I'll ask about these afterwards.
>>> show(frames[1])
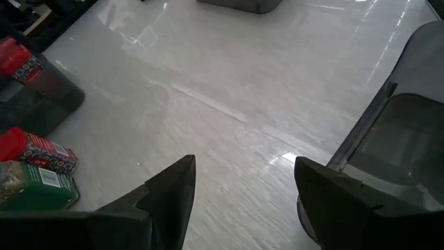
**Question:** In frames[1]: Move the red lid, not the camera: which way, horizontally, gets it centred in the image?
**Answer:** right

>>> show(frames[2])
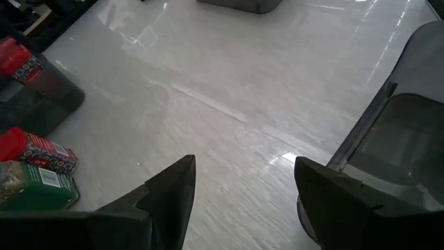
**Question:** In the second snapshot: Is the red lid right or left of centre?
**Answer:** left

